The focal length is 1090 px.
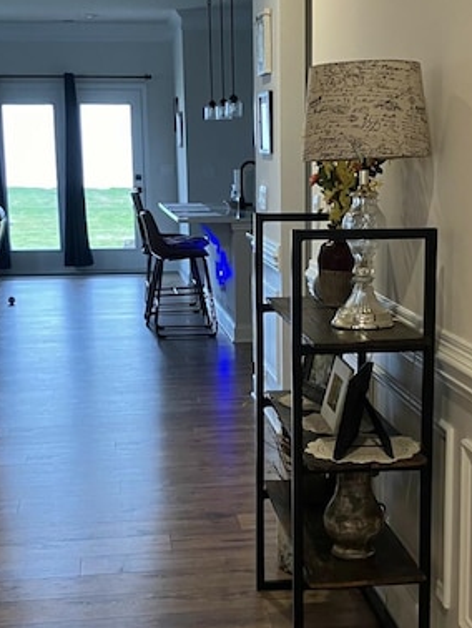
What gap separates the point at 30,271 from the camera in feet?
39.6

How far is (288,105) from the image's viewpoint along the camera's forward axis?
5.10 metres

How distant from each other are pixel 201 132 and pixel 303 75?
224 inches

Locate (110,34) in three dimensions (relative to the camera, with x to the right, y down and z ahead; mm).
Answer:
(-1307, -2934, 11836)

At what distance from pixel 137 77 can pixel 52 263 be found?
2191mm

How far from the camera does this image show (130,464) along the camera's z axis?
4.72m

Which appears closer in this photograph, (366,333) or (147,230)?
(366,333)

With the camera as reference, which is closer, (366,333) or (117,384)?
(366,333)

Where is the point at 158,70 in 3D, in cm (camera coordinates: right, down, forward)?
(-81, -259, 1196)

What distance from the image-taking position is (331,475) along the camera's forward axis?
3033 mm

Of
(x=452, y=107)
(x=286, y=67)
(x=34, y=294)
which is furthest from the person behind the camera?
(x=34, y=294)

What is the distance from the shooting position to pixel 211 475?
452 cm

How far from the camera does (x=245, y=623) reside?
3096 mm

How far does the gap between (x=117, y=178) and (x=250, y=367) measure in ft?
19.1

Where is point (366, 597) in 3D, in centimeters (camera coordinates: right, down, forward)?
(39, 86, 325)

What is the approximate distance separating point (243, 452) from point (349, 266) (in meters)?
2.00

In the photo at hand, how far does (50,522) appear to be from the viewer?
401 centimetres

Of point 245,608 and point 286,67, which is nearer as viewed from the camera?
point 245,608

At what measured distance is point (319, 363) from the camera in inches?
139

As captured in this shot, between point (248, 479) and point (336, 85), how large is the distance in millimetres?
2308

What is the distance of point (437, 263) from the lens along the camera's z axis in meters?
2.65

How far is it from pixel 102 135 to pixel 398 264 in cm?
933

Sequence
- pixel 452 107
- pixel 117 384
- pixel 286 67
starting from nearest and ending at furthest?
pixel 452 107 < pixel 286 67 < pixel 117 384
